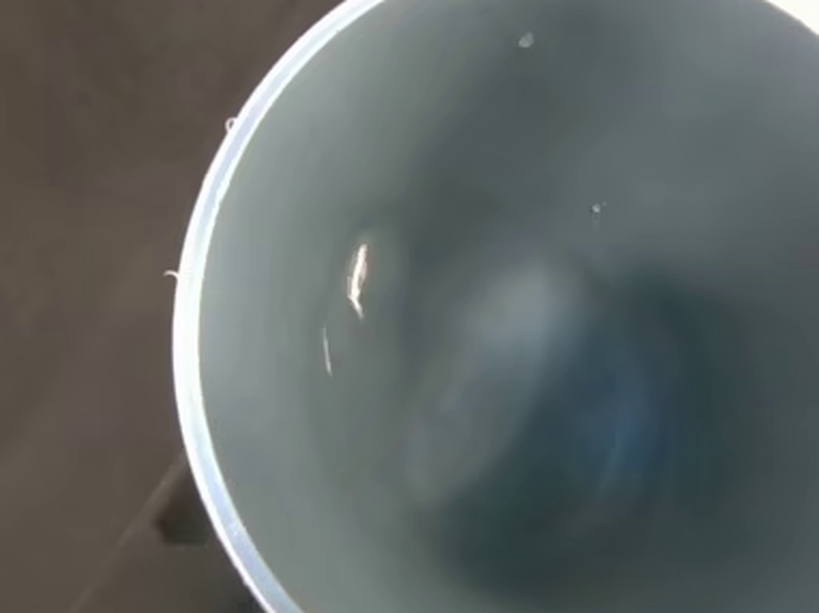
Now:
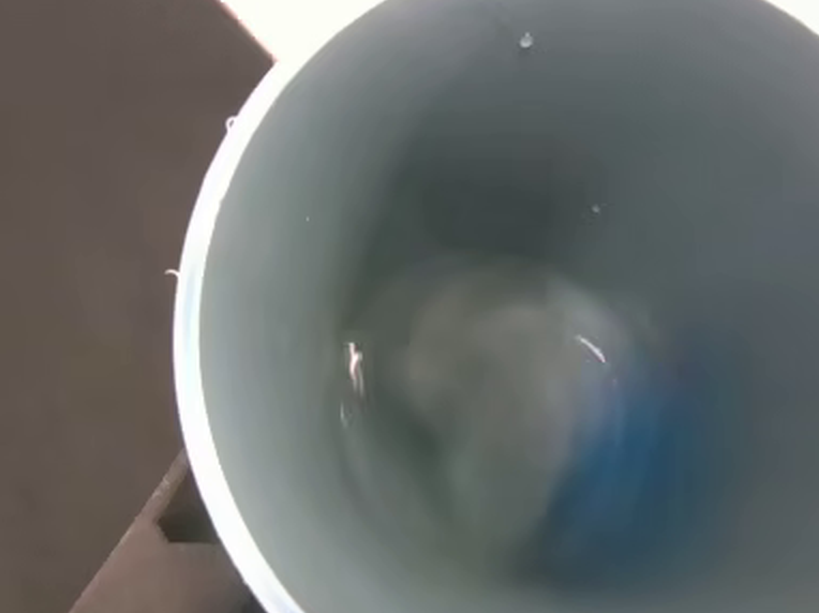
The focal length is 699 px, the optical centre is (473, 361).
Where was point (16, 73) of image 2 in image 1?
out of view
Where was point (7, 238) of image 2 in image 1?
out of view
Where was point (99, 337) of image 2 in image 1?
out of view
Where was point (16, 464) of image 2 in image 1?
out of view
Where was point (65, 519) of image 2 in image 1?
out of view
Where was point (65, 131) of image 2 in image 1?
out of view
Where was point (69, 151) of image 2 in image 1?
out of view
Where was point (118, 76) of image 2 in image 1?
out of view
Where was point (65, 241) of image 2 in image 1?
out of view
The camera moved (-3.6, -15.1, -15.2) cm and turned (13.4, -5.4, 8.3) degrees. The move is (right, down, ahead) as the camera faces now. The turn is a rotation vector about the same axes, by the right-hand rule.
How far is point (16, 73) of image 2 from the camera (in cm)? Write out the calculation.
Match in image 1: out of view, so can't triangulate
Estimated depth ~ 30.1 cm
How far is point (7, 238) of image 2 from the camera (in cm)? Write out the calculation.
Match in image 1: out of view, so can't triangulate
Estimated depth ~ 29.2 cm
